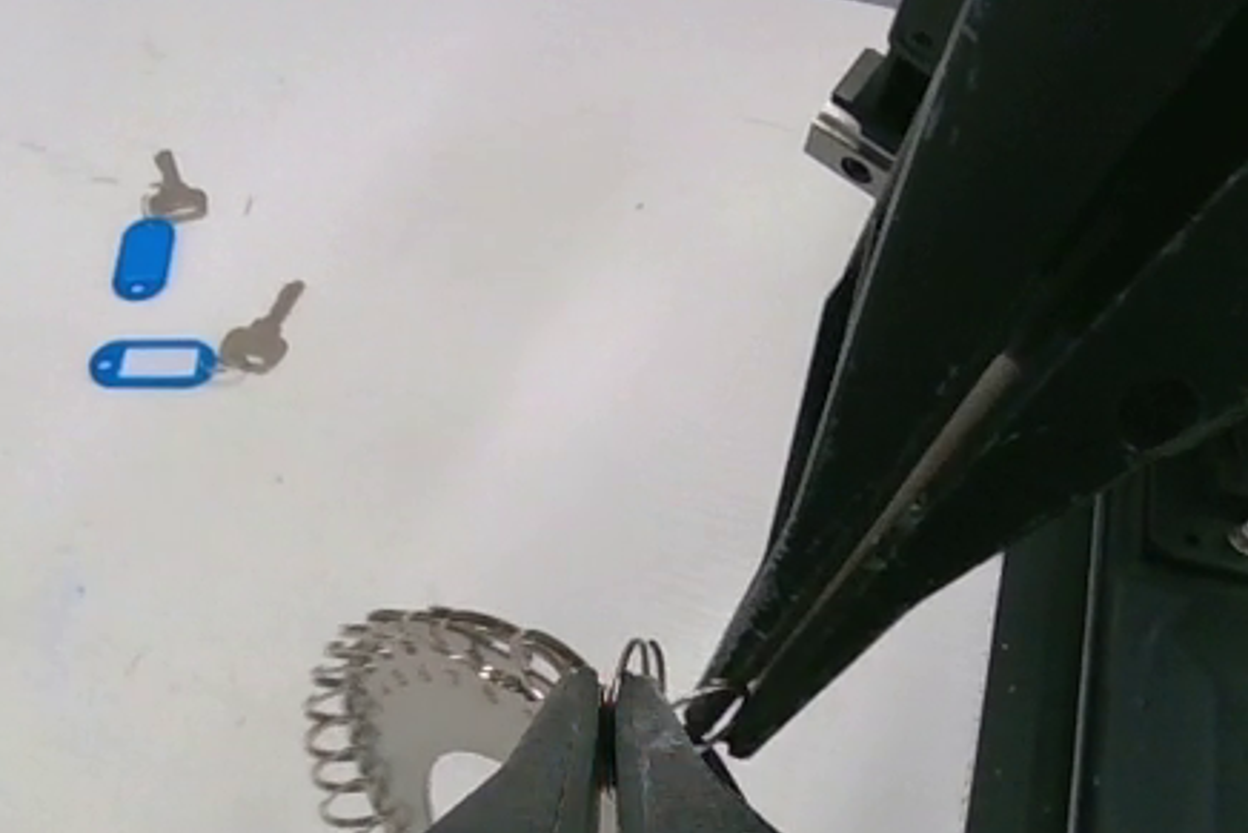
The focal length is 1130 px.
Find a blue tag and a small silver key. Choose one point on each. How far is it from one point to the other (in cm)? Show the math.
Blue tag: at (133, 364), depth ≈ 43.4 cm
Small silver key: at (253, 350), depth ≈ 44.3 cm
Difference in the image plane ≈ 4.5 cm
Depth difference = 44.3 - 43.4 = 0.9 cm
Total distance = √(difference in the image plane² + depth difference²) = √(4.5² + 0.9²) = 4.6 cm
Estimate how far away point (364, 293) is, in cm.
46.6
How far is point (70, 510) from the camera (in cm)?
39.3
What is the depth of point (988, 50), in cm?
10.5
